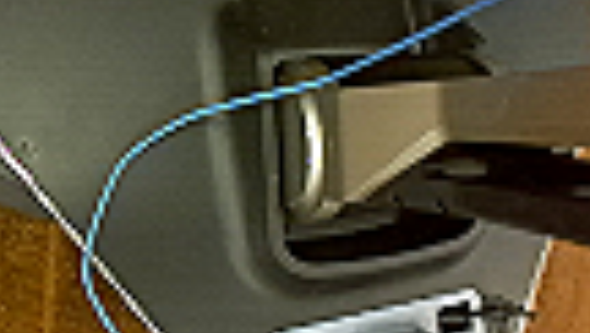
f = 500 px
(1) Find the depth of the spot at pixel (297, 324). Answer in mm. Use a full sentence.
Solution: From the viewpoint of this photo, the spot at pixel (297, 324) is 428 millimetres away.
(2) Tell me the distance from the viewpoint to the spot at pixel (51, 215). Answer in mm. Use a full sentence.
Solution: The spot at pixel (51, 215) has a depth from the camera of 358 millimetres.
(3) Please compute the straight-line distance between the spot at pixel (439, 95) and the spot at pixel (51, 215). Answer in mm. Use a full sentence.
Solution: Measured point to point, the spot at pixel (439, 95) and the spot at pixel (51, 215) are 284 millimetres apart.
(4) If you measured from the camera, would the spot at pixel (128, 199) or the spot at pixel (423, 286) be closer? Use a full sentence.
Solution: Between the spot at pixel (128, 199) and the spot at pixel (423, 286), the one closer to the camera is the spot at pixel (128, 199).
(5) From this vantage point, how far off is the spot at pixel (79, 2)? Answer in mm. Use a full sentence.
Solution: The distance from the camera to the spot at pixel (79, 2) comes out to 365 millimetres.
(6) At what distance from the camera does the spot at pixel (532, 30) appear? Answer in mm. Use a full sentence.
Solution: In camera coordinates, the spot at pixel (532, 30) has a depth of 545 millimetres.
